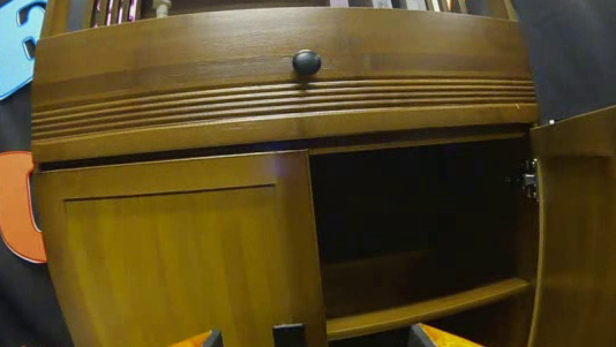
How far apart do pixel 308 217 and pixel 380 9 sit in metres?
0.250

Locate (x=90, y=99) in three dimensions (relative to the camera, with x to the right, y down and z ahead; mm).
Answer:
(-201, -77, 293)

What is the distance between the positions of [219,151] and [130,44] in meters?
0.148

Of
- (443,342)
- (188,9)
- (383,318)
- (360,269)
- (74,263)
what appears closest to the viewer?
(443,342)

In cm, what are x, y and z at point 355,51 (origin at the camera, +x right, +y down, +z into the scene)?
(4.5, -13.4, 33.7)

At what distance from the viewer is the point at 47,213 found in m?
0.282

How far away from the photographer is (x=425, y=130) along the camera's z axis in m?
0.351

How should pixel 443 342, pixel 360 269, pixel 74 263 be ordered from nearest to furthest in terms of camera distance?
pixel 443 342 → pixel 74 263 → pixel 360 269

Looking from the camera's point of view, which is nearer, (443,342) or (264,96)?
(443,342)

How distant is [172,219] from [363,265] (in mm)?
351

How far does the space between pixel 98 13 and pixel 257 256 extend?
0.453m

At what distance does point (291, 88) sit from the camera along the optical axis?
326mm

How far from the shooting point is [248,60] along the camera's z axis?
32.0 centimetres

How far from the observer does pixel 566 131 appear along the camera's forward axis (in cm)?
31.8

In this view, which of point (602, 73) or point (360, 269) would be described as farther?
point (602, 73)

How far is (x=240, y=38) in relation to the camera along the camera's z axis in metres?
0.319

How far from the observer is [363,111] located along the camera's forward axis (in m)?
0.334

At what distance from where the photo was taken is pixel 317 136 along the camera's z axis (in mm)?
332

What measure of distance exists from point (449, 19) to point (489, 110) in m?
0.124

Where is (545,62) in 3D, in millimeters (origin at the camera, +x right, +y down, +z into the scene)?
(727, -389, 920)

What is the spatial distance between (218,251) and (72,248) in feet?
0.473

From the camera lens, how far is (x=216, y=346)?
0.455 ft
